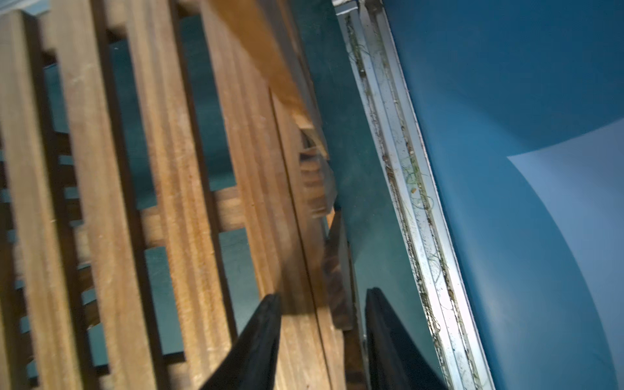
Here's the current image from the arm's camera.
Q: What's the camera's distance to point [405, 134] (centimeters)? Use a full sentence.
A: The camera sees point [405, 134] at a depth of 23.4 centimeters.
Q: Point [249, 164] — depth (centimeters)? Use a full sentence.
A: The camera sees point [249, 164] at a depth of 10.1 centimeters.
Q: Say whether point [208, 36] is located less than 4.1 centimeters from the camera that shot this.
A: No
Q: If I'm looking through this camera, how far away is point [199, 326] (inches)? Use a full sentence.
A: In this image, the depth of point [199, 326] is roughly 3.9 inches.
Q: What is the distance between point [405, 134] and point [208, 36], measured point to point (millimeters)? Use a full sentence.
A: The real-world distance between point [405, 134] and point [208, 36] is approximately 200 millimeters.
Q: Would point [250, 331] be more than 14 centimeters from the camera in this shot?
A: No
